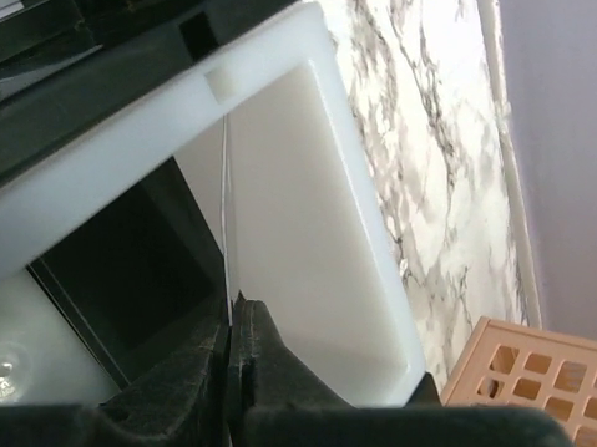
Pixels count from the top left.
(1) Estimate how far from the lens the thin card at (227, 213) is.
Solution: Around 17.5 cm.
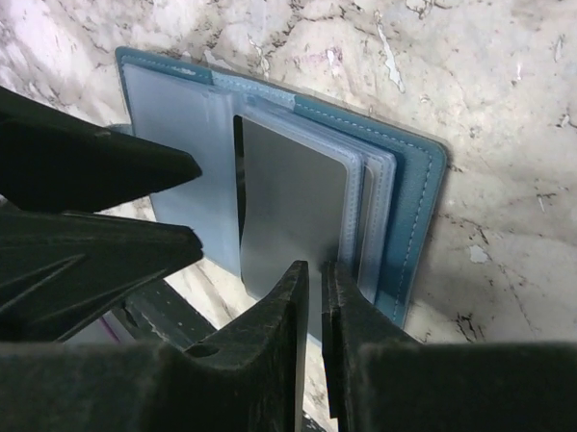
(2) Estimate how far from the lens the point at (338, 311) is.
Solution: Around 9.5 cm.
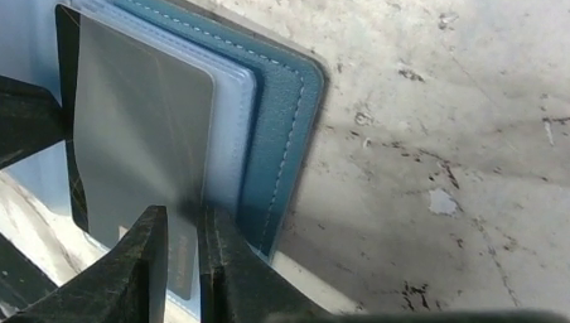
(3) Estimate how far from the lens the credit card at (141, 120) is.
Solution: Around 14.4 cm.
